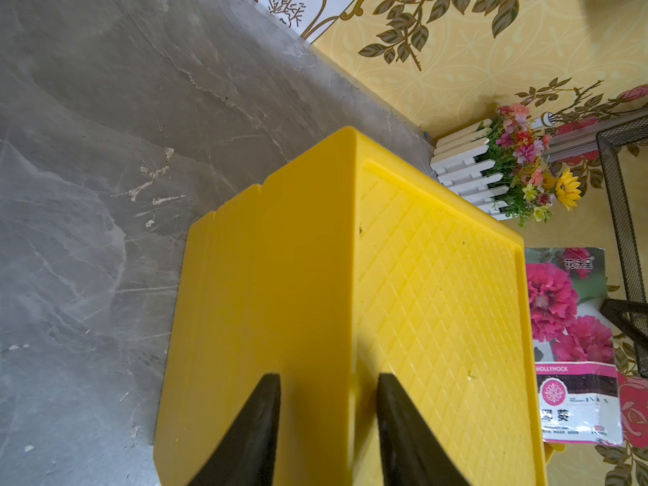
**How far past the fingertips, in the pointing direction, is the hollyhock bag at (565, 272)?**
6.0 in

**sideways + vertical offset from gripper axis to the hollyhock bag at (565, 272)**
right: 9.0 in, down: 2.2 in

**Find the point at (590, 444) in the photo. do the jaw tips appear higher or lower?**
higher

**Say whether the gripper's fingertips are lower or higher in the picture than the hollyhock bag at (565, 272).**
lower

